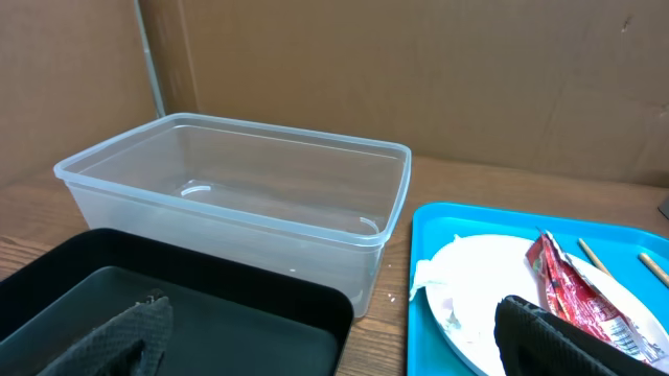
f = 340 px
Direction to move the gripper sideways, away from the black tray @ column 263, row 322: right.
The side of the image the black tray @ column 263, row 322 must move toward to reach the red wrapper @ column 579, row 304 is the right.
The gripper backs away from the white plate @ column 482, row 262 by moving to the left.
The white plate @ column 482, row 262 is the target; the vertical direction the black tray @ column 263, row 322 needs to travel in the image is up.
